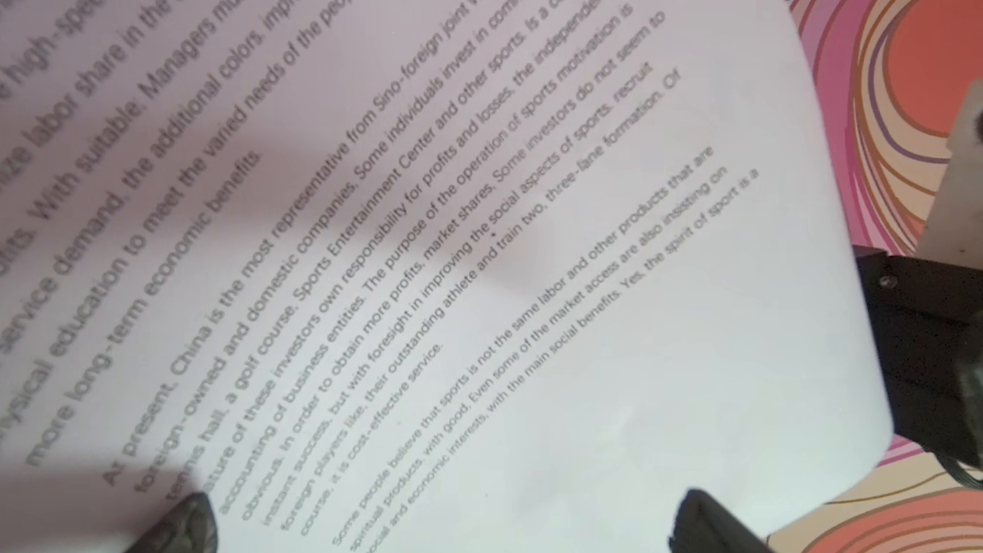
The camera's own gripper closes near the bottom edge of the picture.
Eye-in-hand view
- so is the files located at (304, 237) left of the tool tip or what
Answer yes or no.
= Yes.
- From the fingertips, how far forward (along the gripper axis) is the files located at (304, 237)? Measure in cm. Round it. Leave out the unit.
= 3
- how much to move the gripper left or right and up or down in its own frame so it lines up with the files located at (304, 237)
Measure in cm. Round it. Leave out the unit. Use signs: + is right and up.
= [-3, 4]
